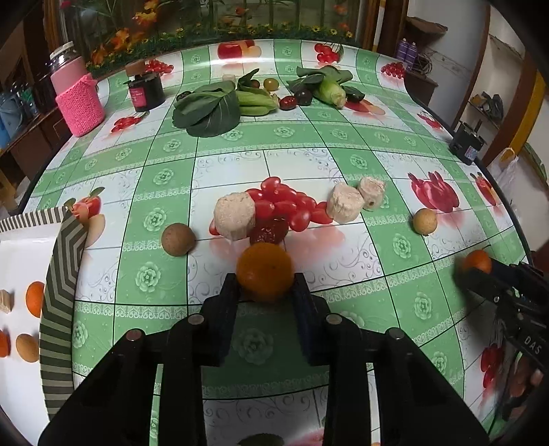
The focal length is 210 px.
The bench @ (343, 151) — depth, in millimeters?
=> The camera is 205 mm from the bench @ (343, 151).
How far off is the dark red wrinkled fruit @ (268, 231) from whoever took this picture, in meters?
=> Maybe 0.134 m.
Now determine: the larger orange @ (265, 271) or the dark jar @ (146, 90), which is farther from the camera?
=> Farther: the dark jar
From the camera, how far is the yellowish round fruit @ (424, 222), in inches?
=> About 5.4 in from the camera.
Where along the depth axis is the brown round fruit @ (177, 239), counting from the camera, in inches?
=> It's roughly 4.9 in from the lens.
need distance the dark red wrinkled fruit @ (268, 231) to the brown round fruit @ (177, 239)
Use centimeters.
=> It's about 5.8 cm.
